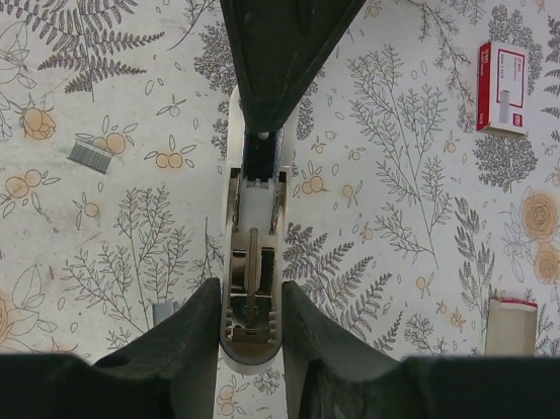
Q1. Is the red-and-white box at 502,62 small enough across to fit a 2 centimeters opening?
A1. Nope.

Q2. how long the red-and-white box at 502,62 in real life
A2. 7.1 centimeters.

